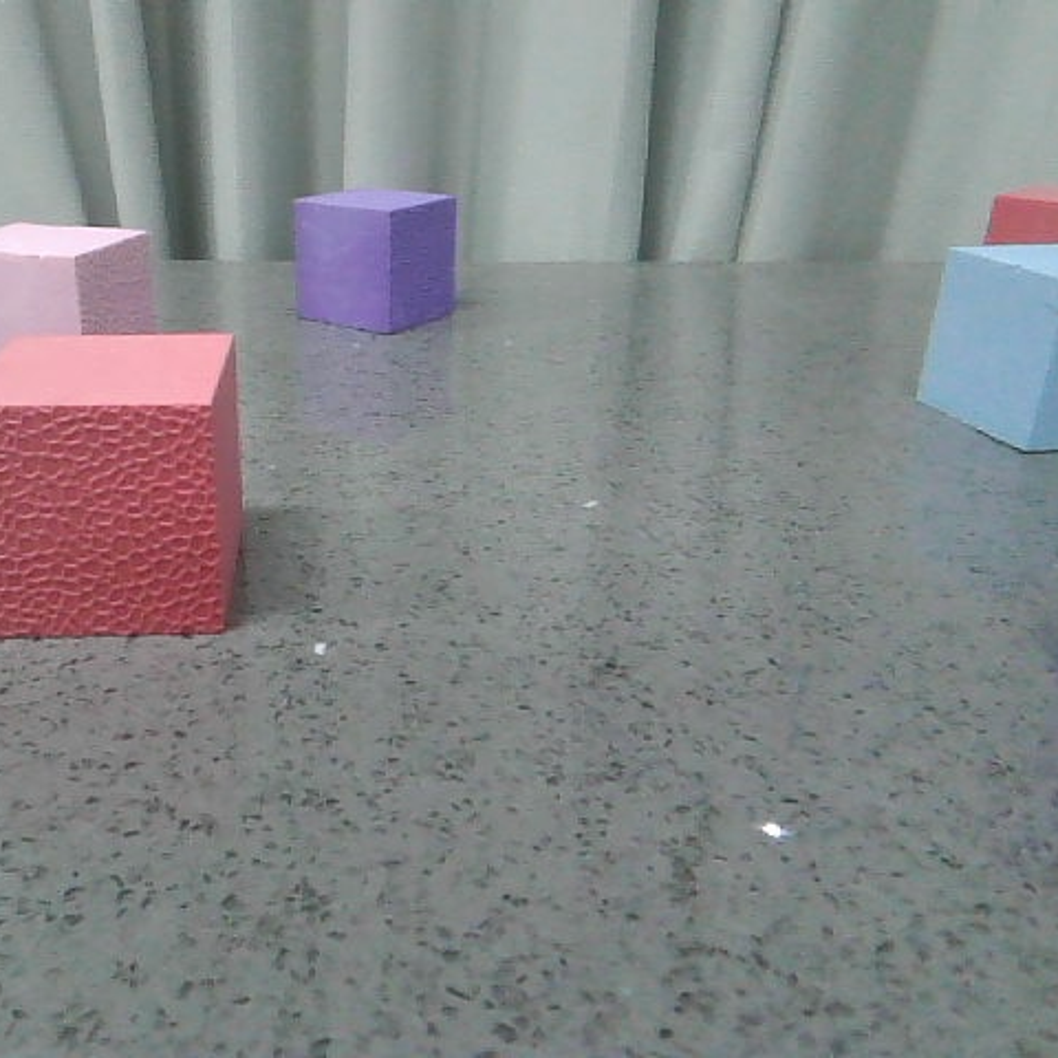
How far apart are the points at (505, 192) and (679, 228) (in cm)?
11.4
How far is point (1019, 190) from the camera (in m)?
0.707
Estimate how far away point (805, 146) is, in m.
0.673
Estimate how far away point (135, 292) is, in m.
0.447
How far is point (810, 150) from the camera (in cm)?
67.5
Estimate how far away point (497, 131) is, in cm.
71.0
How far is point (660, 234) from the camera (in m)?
0.720
